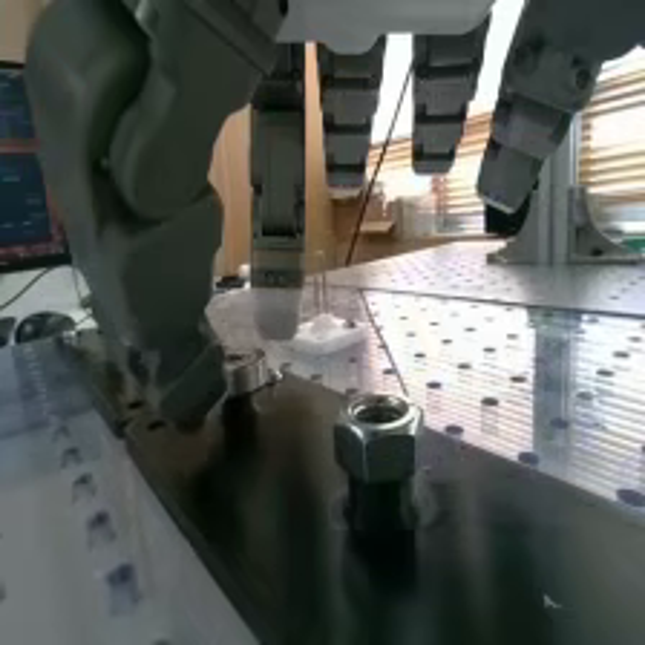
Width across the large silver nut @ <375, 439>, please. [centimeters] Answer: 1.7 cm, roughly.
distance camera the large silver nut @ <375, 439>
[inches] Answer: The camera is 3.2 in from the large silver nut @ <375, 439>.
